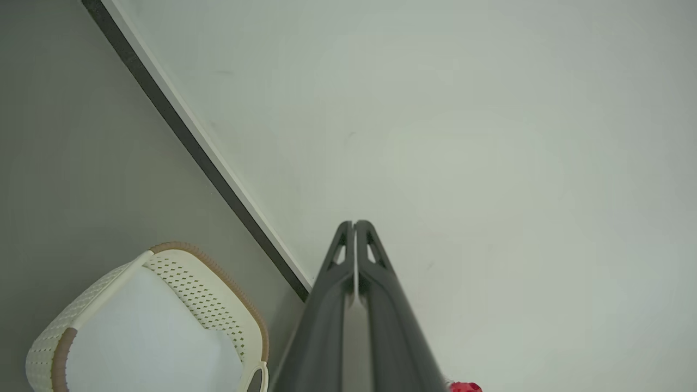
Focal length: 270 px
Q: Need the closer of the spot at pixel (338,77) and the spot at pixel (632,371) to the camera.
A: The spot at pixel (338,77)
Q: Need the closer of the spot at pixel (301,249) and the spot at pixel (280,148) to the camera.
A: The spot at pixel (280,148)
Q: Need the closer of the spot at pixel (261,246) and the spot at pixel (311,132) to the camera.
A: The spot at pixel (311,132)
